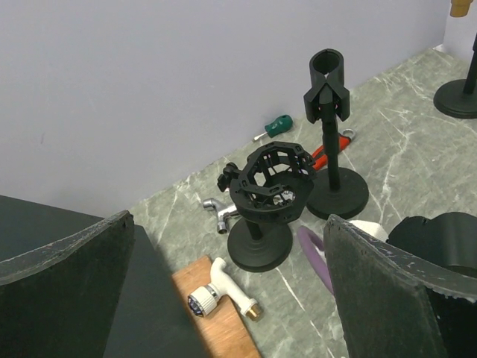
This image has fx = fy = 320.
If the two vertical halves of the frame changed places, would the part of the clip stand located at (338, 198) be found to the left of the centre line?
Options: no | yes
yes
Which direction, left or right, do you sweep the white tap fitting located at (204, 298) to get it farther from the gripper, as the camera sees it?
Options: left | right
left
